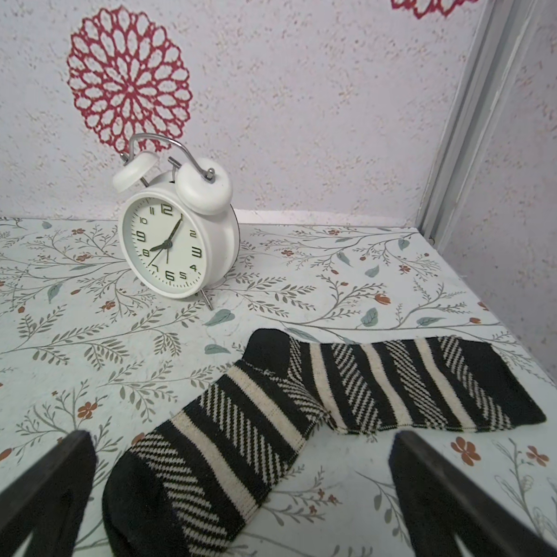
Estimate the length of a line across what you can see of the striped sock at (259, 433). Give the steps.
Actual span ≈ 30.9 cm
Endpoints: (103, 498), (481, 342)
Apparent span = √((481 − 103)² + (498 − 342)²) = 409 px
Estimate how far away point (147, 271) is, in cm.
32.3
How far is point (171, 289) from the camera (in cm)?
32.0
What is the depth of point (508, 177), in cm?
37.7
